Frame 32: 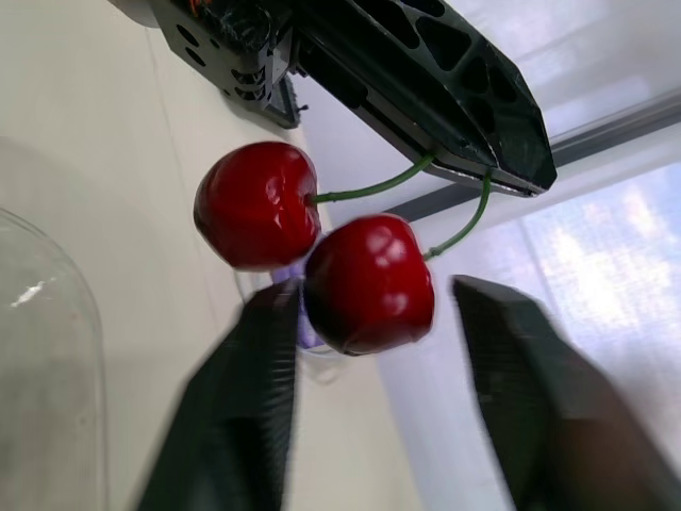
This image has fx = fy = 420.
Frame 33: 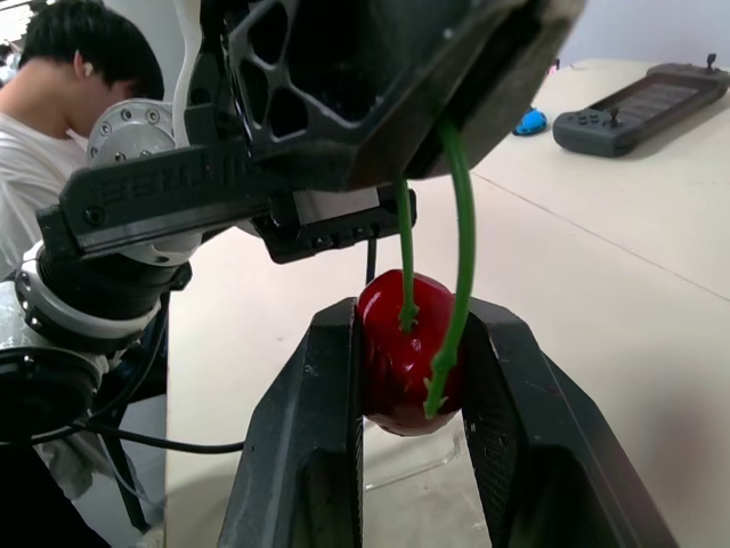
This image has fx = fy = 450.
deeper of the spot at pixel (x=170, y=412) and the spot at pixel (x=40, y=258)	spot at pixel (x=170, y=412)
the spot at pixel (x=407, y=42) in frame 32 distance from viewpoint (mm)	84
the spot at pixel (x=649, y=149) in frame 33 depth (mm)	473
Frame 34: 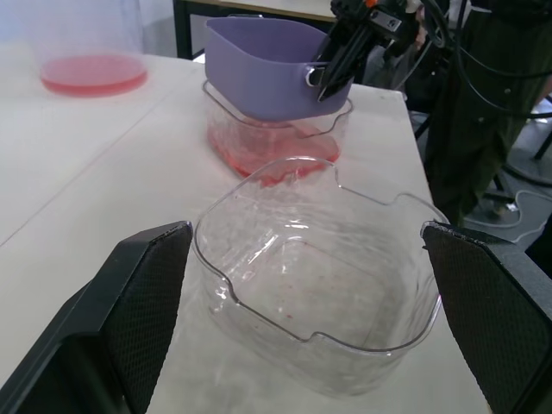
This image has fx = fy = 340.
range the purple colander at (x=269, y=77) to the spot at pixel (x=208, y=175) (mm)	127
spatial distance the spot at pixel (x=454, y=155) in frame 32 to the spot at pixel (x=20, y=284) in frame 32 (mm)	223
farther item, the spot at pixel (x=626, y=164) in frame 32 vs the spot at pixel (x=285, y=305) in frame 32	spot at pixel (x=626, y=164) in frame 32
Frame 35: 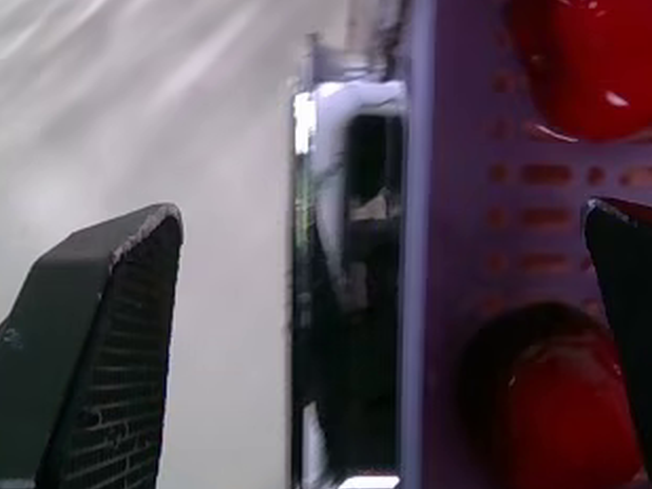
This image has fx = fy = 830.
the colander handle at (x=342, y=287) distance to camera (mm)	83
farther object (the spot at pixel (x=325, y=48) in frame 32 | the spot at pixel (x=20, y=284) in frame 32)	spot at pixel (x=20, y=284) in frame 32
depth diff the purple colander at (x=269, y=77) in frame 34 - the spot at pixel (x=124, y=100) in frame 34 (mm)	-206
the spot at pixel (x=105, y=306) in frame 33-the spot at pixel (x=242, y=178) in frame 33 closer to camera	spot at pixel (x=242, y=178) in frame 33
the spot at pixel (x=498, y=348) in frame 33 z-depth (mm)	68
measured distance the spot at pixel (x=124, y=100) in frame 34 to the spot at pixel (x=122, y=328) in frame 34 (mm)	533
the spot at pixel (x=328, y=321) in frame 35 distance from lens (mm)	83
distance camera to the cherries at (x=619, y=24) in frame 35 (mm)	120
